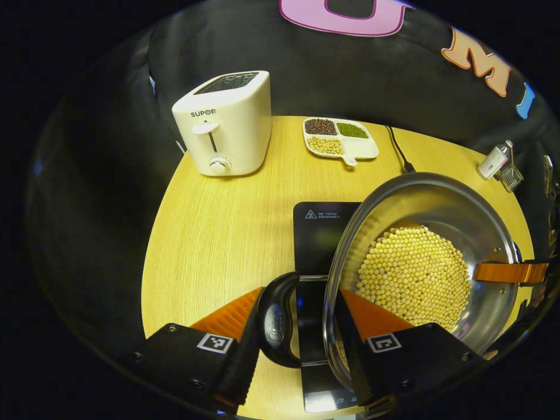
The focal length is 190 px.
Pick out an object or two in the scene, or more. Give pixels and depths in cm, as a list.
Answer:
- white toaster (224, 125): 21.5 cm
- steel pot (429, 203): 15.2 cm
- black induction cooktop (318, 233): 21.3 cm
- wooden table (218, 233): 24.7 cm

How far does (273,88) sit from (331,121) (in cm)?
16.2

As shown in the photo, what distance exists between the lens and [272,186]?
11.38 inches

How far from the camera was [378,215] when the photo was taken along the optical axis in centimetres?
15.6

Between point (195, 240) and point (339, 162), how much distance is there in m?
0.283

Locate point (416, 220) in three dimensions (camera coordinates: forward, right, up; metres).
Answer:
(0.170, 0.153, -0.012)

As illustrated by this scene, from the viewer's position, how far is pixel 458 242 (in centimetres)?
15.1

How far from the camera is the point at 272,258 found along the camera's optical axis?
0.228 meters

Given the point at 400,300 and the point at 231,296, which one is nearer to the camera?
the point at 400,300

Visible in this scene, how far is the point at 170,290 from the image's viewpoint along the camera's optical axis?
0.667ft

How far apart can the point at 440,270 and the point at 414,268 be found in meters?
0.041

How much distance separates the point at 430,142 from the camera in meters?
0.387

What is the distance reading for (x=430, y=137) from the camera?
1.308 ft

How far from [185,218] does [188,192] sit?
54 mm

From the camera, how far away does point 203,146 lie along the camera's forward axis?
0.808ft

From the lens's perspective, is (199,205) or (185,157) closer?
(199,205)

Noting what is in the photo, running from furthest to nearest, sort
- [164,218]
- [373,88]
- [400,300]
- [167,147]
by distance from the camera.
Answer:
1. [167,147]
2. [373,88]
3. [164,218]
4. [400,300]

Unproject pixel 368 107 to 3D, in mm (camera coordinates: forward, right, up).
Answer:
(360, 212, 297)
